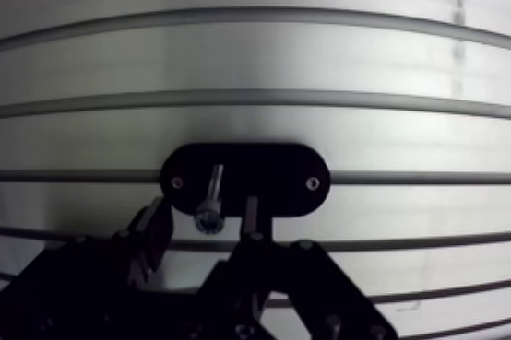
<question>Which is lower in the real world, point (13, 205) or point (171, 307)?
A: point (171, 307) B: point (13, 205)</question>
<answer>B</answer>
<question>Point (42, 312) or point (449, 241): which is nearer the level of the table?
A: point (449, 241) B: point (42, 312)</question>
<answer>A</answer>
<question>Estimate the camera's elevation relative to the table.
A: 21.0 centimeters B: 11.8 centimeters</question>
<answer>A</answer>
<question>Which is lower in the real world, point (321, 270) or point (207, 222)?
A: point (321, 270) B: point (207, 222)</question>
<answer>B</answer>
